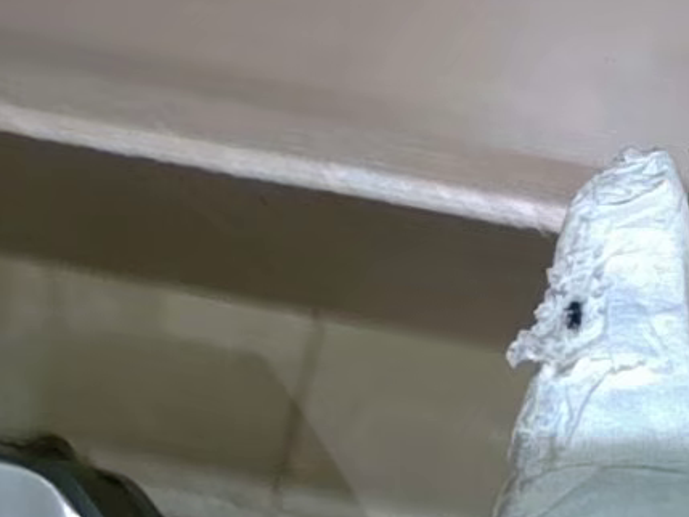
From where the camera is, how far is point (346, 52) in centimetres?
43.1

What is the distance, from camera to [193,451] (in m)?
0.67

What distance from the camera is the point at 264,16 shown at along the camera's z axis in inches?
17.47

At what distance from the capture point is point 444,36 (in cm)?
42.1

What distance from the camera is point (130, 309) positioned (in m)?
0.71

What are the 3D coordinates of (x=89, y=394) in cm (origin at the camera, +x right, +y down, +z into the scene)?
(-15.2, 8.4, 69.5)

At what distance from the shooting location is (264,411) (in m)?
0.67

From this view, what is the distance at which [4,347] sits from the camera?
0.71 metres

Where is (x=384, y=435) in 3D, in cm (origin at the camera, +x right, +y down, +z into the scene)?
(2.7, 10.9, 65.0)

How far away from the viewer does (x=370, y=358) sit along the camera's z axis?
66.2 centimetres

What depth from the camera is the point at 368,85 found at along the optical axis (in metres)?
0.42
